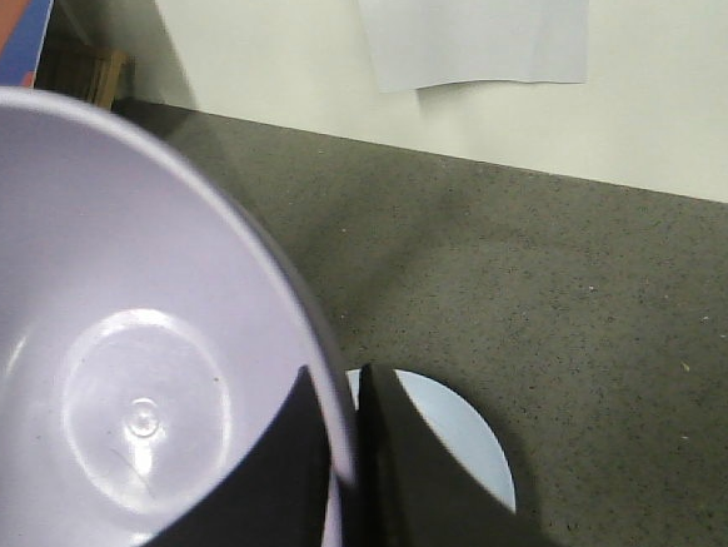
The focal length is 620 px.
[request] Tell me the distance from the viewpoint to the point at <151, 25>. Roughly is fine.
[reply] I'd say 0.89 m.
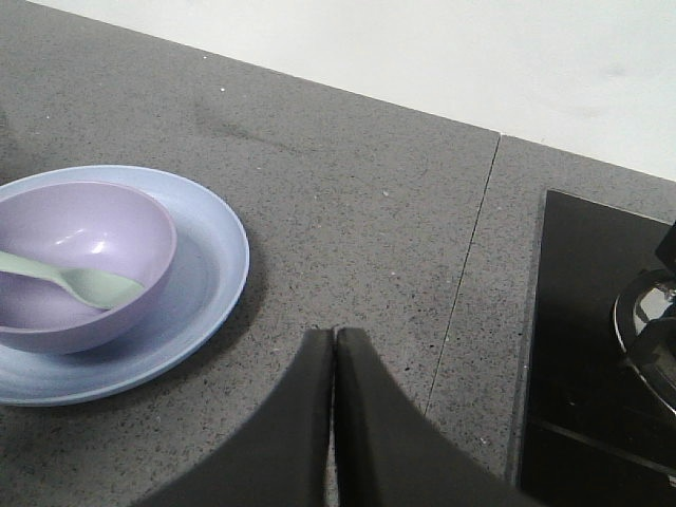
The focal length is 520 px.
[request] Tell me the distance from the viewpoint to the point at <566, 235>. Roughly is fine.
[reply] I'd say 0.48 m.
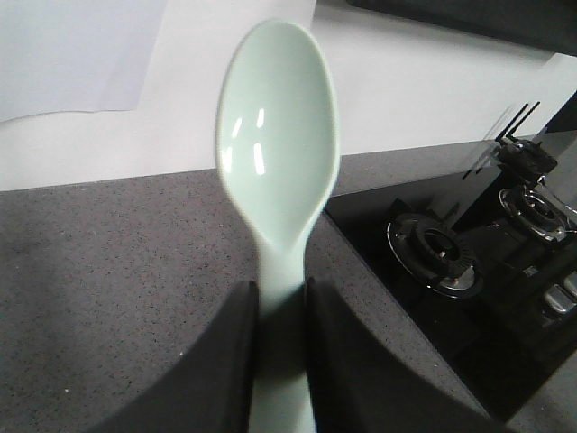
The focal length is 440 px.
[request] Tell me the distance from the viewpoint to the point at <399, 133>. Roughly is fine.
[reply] I'd say 0.98 m.
